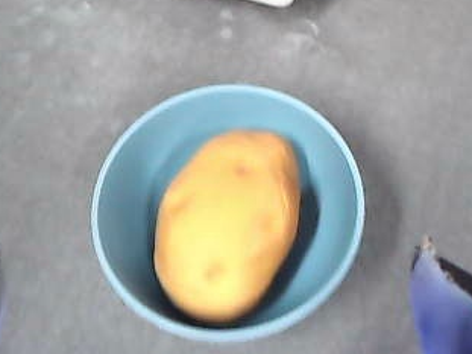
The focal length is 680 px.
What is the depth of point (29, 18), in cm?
43.8
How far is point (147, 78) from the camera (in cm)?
40.5
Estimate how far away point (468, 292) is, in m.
0.111
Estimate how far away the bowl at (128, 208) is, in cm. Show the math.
True size ≈ 11.9 cm
Opposite edges: (91, 213), (363, 213)
Apparent size = 363 − 91 = 272 px
Depth = focal length × true size / apparent size = 680 × 11.9 / 272 = 29.8 cm
